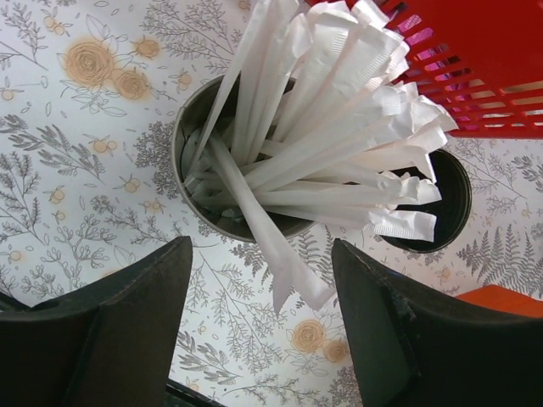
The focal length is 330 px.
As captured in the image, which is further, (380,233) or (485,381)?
(380,233)

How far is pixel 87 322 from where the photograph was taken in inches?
2.49

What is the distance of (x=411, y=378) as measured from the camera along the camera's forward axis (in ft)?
0.229

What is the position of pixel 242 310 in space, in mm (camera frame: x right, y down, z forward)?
(-25, 114, 363)

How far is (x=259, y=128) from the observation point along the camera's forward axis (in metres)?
0.208

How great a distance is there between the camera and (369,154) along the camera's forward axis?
0.159 m

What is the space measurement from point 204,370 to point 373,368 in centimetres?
31.2

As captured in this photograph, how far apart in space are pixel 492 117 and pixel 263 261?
0.267 meters

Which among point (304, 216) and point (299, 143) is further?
point (304, 216)

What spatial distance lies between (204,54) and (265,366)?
34.2 cm

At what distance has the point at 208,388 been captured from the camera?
14.23 inches

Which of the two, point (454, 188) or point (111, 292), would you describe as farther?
point (454, 188)

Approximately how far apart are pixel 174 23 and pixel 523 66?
11.85 inches

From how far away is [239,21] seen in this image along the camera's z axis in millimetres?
339

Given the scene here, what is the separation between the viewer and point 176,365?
0.352m

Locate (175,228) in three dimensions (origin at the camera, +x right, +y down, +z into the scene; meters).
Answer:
(-0.092, 0.022, 0.341)

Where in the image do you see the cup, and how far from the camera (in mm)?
[449,213], 297 mm

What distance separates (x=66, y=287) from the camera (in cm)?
32.3
